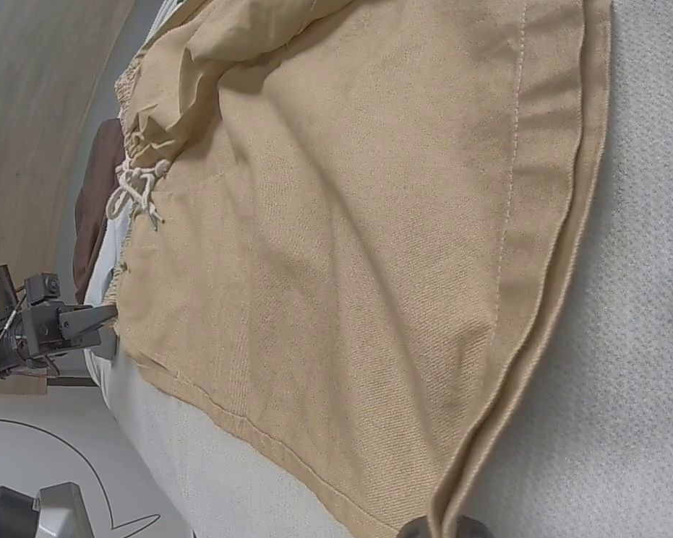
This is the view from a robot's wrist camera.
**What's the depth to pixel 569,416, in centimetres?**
7.2 centimetres.

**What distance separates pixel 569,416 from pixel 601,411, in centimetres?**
0.8 centimetres.

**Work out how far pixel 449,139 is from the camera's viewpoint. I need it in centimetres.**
11.5 centimetres.

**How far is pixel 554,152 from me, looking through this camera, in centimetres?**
8.5 centimetres.

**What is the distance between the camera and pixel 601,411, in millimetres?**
66 millimetres.

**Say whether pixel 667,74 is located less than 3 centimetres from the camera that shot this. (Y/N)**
N.

